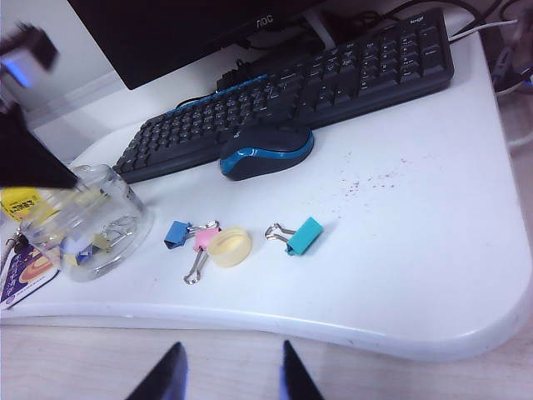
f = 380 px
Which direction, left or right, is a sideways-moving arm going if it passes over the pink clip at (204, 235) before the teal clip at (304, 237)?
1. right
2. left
1
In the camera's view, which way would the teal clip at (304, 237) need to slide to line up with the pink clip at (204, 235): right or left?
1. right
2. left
2
